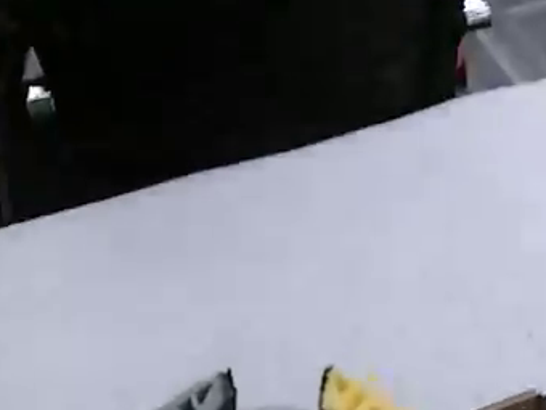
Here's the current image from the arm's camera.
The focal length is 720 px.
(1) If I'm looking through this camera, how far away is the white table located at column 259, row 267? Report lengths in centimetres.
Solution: Approx. 46.8 centimetres
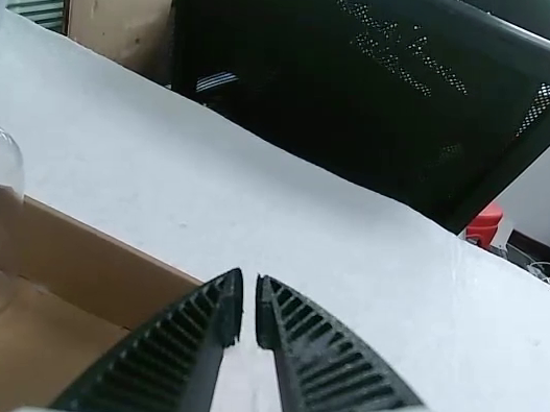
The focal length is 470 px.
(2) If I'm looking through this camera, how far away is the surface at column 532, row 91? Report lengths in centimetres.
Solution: Approx. 39.2 centimetres
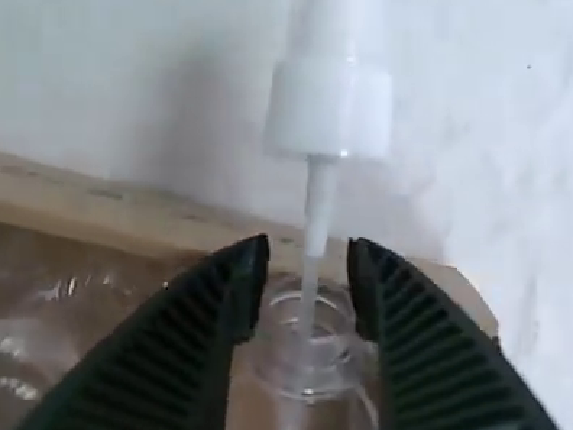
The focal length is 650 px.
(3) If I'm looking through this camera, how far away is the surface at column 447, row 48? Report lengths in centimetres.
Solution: Approx. 17.2 centimetres
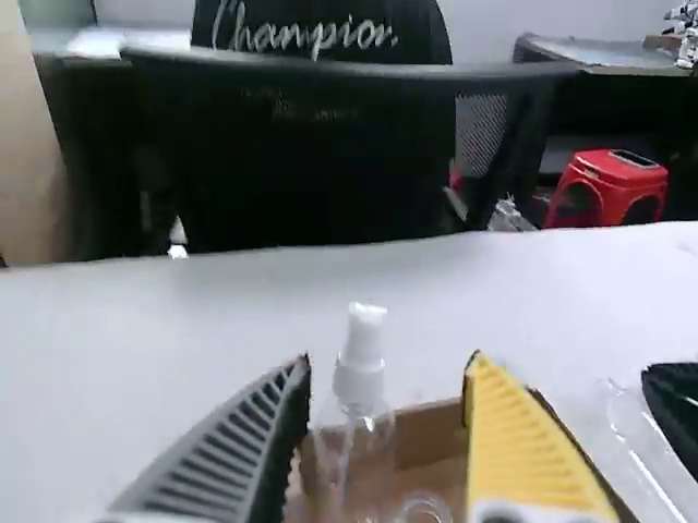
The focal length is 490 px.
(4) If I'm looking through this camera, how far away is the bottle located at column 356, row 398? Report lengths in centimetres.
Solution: Approx. 22.9 centimetres
